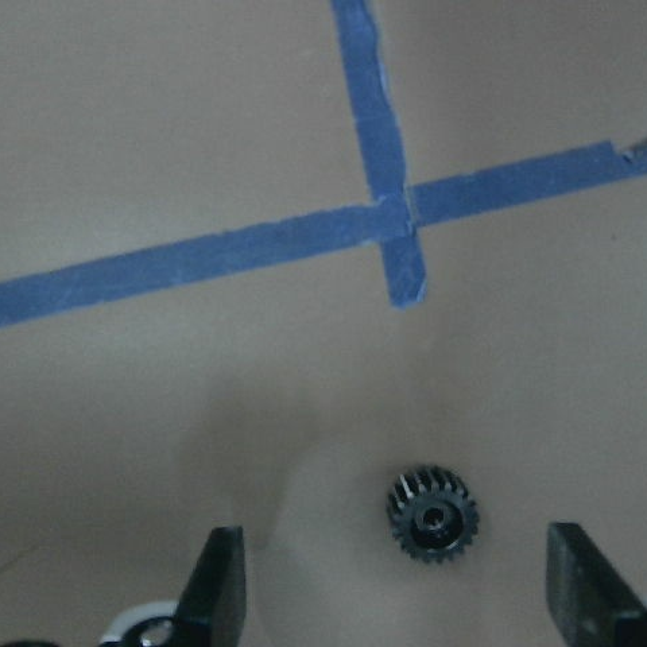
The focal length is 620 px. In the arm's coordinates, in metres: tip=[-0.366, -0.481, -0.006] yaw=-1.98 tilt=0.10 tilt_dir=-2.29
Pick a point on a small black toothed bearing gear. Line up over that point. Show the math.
Small black toothed bearing gear: pixel (432, 511)
Where the gripper would land: (391, 544)
Offset right in the picture ≈ 0.009 m
Offset up in the picture ≈ 0.012 m
Picture right, in the arm's axes = (cos(yaw), sin(yaw)) = (cos(-1.98), sin(-1.98)) = (-0.398, -0.917)
Picture up, in the arm's axes = (-sin(yaw), cos(yaw)) = (0.917, -0.398)
Move = offset right × picture right + offset up × picture up = 0.009 × (-0.398, -0.917) + 0.012 × (0.917, -0.398) = (0.007, -0.013) m
New position = tip + move = (-0.366, -0.481) + (0.007, -0.013) = (-0.359, -0.494) m
Length of the move = √(0.007² + (-0.013)²) = 0.015 m
Lined up already (within 0.02 m)? 0.015 < 0.02, so yes
